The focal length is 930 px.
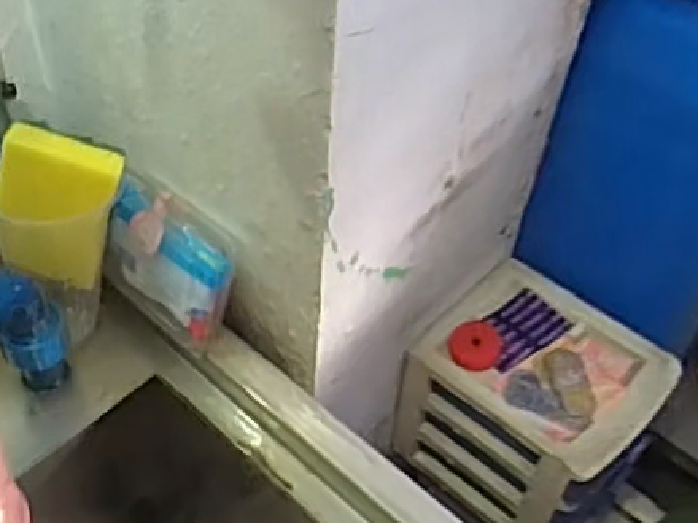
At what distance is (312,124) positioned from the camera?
0.466m

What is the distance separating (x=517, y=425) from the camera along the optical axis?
70.5cm

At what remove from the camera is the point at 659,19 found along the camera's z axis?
64.2cm

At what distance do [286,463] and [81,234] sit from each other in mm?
195

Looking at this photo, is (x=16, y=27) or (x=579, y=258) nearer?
(x=16, y=27)

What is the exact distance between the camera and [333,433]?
0.576m

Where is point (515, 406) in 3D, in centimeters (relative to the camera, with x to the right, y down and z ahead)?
(12.3, 11.0, 70.8)

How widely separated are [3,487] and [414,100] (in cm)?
29.7

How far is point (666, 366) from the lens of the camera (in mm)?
751

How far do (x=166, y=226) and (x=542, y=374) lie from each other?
1.064 feet

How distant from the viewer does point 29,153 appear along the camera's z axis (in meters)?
0.542

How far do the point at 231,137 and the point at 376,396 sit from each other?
30.3cm

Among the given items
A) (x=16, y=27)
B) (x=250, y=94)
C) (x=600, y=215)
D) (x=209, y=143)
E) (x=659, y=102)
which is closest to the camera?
(x=250, y=94)

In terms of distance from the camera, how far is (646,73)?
66.7 centimetres

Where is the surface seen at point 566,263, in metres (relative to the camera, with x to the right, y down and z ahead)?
(0.178, 0.003, 0.797)

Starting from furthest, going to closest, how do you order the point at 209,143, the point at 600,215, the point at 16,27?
the point at 600,215 > the point at 16,27 > the point at 209,143

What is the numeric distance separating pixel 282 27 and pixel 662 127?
0.351 meters

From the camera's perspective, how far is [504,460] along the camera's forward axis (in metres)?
0.738

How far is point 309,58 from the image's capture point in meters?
0.439

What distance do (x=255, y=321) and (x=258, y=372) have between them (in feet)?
0.148

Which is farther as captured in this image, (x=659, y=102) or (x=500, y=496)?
(x=500, y=496)

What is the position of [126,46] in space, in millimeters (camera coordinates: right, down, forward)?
(-133, -127, 549)

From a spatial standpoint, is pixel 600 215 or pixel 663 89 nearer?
pixel 663 89
